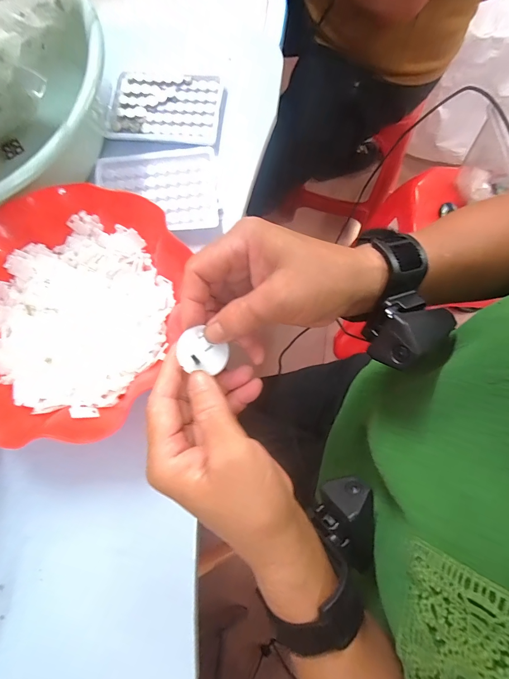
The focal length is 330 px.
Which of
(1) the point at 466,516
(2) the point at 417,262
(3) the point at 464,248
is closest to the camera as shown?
(1) the point at 466,516

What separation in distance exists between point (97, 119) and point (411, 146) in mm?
1047

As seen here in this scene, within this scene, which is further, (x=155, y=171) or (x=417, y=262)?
(x=155, y=171)

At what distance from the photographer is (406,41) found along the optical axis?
51.6 cm

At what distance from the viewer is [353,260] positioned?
0.198m

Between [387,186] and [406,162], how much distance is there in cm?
30.3

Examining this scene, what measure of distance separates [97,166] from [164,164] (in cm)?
7.5

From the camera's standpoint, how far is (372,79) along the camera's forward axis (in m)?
0.584

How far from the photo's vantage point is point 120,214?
308 millimetres

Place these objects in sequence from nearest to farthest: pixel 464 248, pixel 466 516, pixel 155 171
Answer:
pixel 466 516
pixel 464 248
pixel 155 171

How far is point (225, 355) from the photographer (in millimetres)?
216

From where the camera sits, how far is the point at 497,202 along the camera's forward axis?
0.261m

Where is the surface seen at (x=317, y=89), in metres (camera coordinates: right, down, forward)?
(0.119, -0.468, 0.613)

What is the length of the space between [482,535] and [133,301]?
1.018ft

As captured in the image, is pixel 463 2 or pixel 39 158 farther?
pixel 463 2

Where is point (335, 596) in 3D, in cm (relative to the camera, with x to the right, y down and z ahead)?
(4.6, 14.6, 18.6)

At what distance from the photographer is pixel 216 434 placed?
174 millimetres

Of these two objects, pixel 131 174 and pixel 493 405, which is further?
pixel 131 174

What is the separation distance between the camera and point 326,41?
58.6 centimetres

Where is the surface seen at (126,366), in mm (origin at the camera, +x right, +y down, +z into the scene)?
(-116, 24, 296)

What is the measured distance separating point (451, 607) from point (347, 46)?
728 mm

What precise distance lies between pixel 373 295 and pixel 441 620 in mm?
170

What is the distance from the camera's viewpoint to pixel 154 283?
0.321 m
